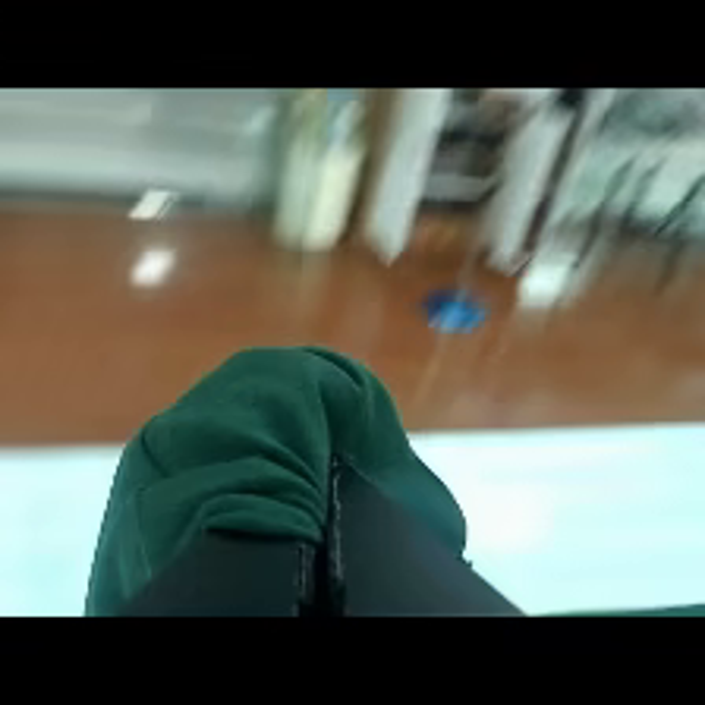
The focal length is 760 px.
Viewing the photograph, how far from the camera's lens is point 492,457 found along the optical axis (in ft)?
3.36

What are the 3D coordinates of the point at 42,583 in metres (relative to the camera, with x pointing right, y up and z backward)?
(-0.272, -0.209, -0.719)

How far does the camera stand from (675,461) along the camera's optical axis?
1.11 metres

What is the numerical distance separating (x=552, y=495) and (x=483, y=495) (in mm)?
101

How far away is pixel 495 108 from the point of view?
2.59 m

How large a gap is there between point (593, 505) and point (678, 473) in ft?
0.61

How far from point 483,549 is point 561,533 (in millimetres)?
118

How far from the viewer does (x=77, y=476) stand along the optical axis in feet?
2.75

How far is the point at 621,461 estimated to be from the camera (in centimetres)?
108.1

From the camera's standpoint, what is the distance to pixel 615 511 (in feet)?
3.24

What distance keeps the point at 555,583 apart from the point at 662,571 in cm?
15.5

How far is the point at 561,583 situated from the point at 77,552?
1.748 ft

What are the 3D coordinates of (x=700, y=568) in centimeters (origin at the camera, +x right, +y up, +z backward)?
(45.9, -25.1, -93.3)

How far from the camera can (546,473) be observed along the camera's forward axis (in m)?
1.02

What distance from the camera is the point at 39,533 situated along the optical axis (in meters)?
0.76

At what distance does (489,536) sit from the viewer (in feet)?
2.95

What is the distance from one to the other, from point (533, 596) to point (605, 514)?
202 mm

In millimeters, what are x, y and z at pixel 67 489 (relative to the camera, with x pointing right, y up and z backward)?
(-283, -135, -819)
